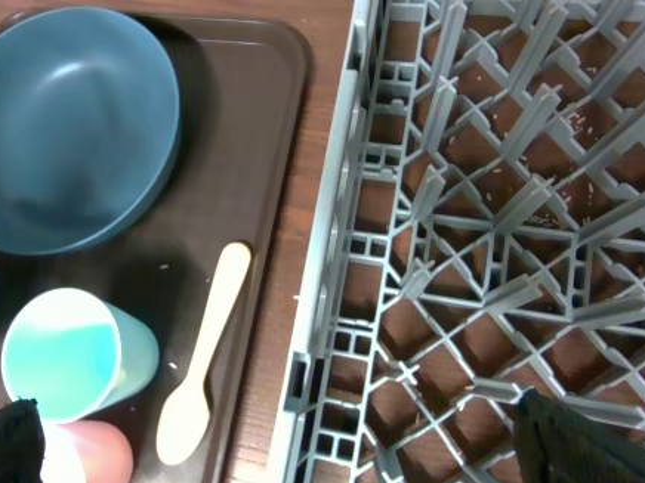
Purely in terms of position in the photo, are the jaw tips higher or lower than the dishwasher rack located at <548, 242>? lower
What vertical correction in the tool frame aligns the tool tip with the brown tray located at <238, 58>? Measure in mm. 61 mm up
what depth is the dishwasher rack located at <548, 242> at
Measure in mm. 314 mm
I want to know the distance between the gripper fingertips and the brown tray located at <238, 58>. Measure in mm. 365 mm
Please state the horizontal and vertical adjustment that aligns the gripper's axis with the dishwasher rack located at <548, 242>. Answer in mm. 182 mm to the right / 47 mm down
